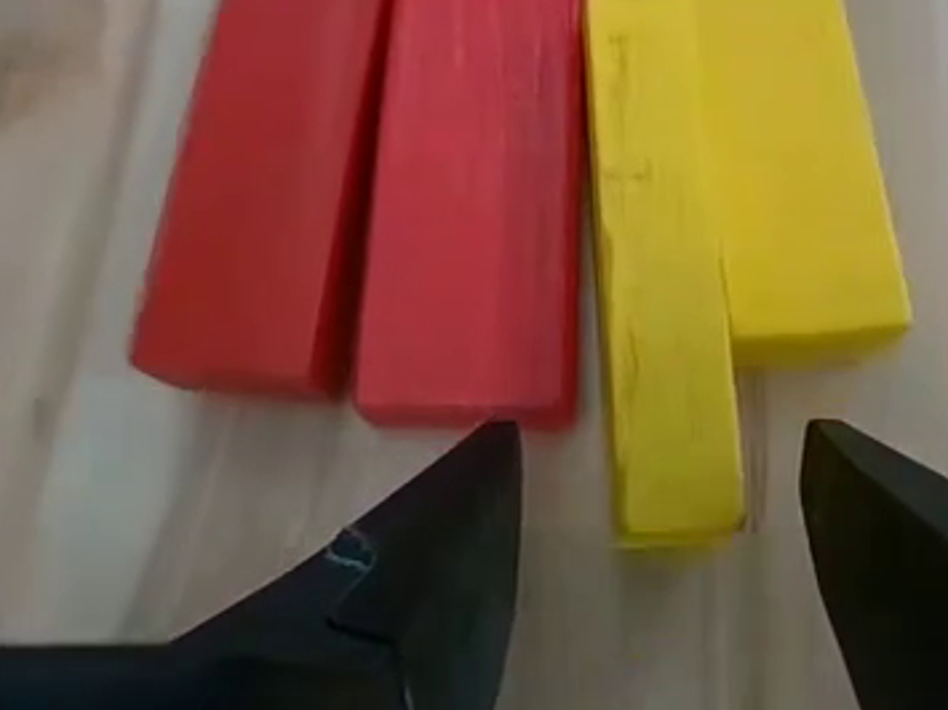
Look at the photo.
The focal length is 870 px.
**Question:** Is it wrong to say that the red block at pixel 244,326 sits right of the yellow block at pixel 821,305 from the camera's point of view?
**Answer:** yes

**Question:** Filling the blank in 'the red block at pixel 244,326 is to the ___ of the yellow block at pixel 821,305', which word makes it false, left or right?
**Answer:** right

